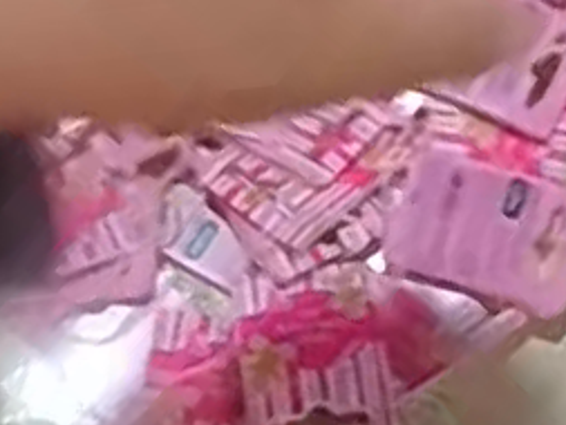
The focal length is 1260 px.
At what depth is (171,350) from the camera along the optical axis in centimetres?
39.6

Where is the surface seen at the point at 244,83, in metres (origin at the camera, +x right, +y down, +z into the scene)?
(-0.007, -0.023, 0.227)

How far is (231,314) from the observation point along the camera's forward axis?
1.330 ft

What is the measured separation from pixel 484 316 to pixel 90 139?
5.65 inches

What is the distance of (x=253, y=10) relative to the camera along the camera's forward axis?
0.733 feet

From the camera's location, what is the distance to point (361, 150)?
42.1 centimetres

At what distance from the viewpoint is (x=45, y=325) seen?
41.1cm

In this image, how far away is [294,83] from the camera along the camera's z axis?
0.753 feet

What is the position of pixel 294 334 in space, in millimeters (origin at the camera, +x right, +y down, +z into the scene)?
(4, 39, 401)

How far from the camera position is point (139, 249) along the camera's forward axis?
41.2 centimetres

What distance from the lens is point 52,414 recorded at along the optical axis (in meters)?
0.402

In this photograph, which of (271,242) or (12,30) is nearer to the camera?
(12,30)

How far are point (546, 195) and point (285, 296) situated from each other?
9.4 centimetres

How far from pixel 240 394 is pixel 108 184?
85mm

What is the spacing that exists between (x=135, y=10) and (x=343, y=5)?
3.7 centimetres

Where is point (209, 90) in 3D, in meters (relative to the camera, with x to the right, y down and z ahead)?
(-0.013, -0.022, 0.227)

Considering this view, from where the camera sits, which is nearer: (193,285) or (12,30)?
(12,30)

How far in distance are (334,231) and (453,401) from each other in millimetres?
67

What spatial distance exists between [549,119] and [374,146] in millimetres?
62

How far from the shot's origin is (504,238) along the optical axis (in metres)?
0.412
